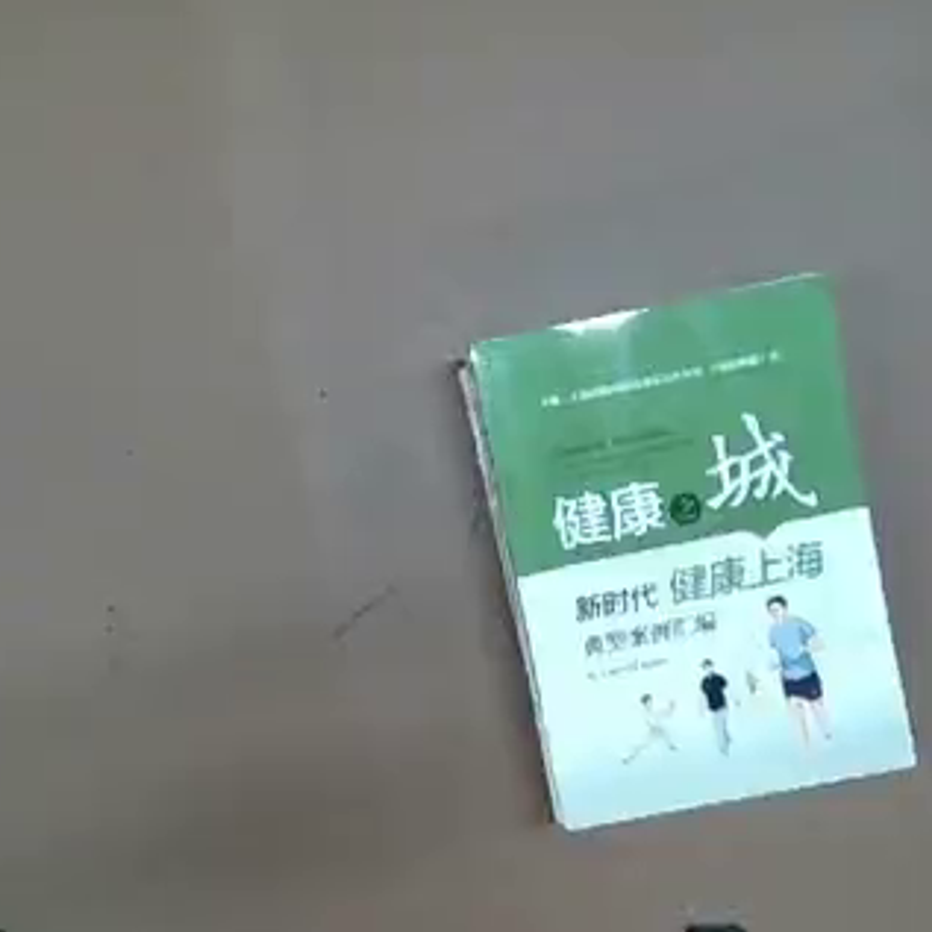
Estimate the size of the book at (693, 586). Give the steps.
Real size ≈ 23.8 cm
Edges: (641, 309), (734, 798)
Size in pixels = √((734 - 641)² + (798 - 309)²) = 498 px
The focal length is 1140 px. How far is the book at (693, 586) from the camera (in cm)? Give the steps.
Distance = focal length × real size / size in pixels = 1140 × 23.8 / 498 = 54.5 cm
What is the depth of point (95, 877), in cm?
59.4
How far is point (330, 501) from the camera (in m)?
0.584
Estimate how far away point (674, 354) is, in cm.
53.6
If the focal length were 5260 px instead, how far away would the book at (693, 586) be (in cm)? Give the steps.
Distance = focal length × real size / size in pixels = 5260 × 23.8 / 498 = 251.4 cm
